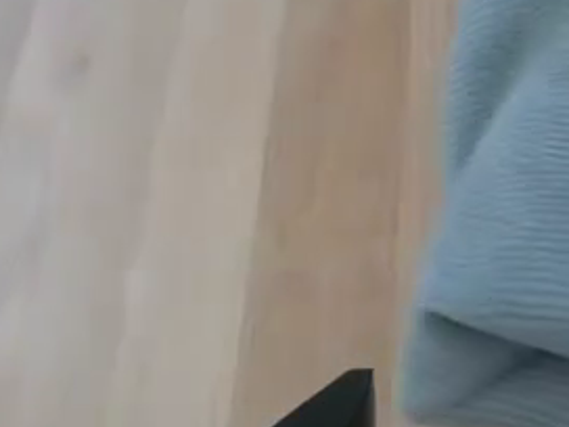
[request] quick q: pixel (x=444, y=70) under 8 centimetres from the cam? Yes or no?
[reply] no
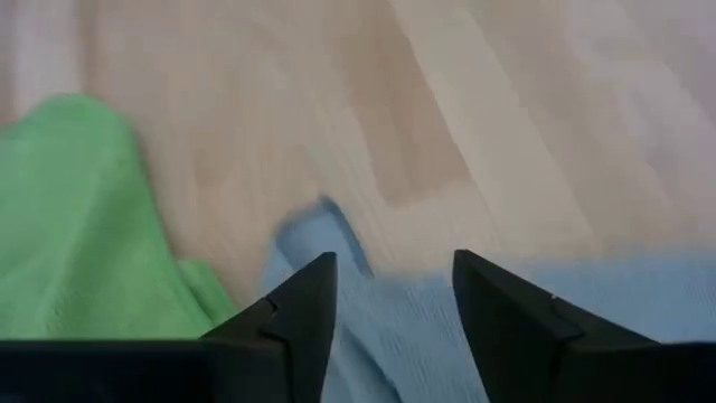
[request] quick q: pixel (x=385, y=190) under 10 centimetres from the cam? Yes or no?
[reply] no
